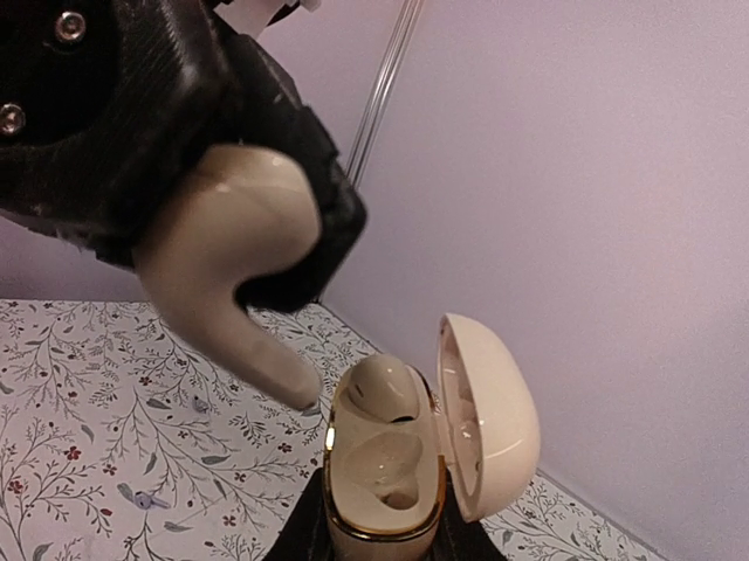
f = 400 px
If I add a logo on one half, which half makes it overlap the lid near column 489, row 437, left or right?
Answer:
right
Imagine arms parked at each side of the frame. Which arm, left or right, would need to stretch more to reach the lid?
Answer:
left
